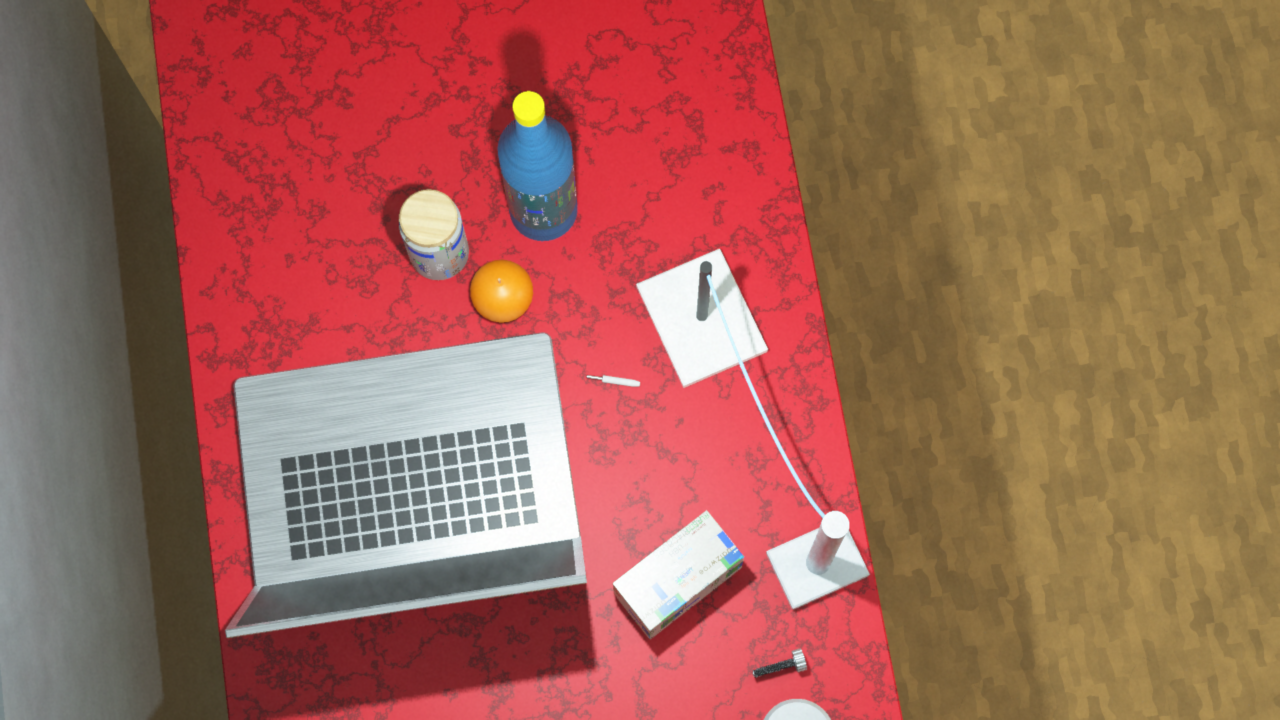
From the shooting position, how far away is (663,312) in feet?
7.50

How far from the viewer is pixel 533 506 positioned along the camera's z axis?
2.23 metres

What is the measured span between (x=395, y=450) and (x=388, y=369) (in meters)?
0.09

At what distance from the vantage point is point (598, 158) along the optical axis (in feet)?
7.70

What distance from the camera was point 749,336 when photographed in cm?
227.8

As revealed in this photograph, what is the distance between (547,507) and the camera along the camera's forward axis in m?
2.23

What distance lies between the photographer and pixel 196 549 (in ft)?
9.01

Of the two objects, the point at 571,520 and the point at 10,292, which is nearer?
the point at 10,292

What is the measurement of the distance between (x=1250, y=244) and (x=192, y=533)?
164.8 cm

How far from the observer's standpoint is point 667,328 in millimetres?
2280

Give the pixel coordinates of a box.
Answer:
[678,574]

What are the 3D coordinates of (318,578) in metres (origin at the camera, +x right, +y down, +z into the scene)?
(-0.336, 0.228, 2.200)

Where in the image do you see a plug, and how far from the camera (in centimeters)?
(615, 380), 227.3 centimeters

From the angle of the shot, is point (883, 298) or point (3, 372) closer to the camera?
point (3, 372)

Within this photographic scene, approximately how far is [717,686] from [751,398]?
312mm

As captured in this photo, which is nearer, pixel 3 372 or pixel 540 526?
pixel 3 372

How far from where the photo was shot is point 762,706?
218.8cm

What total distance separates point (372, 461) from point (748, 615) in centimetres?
43.2

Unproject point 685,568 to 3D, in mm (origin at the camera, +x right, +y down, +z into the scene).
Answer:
(47, 214, 2156)
